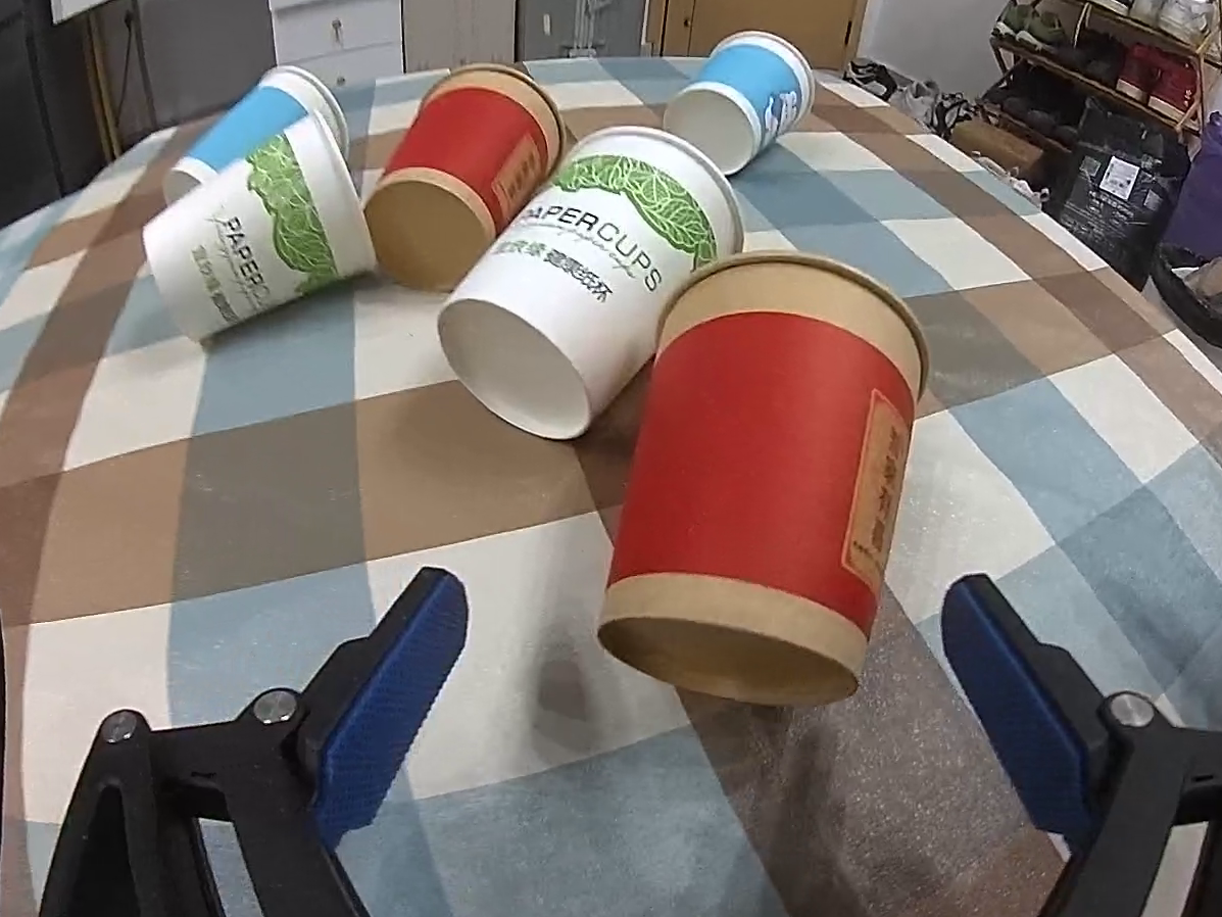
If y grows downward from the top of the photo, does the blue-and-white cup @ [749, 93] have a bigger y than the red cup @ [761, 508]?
No
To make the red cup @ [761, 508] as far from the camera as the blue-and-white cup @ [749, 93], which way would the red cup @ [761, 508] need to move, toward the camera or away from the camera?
Away from the camera
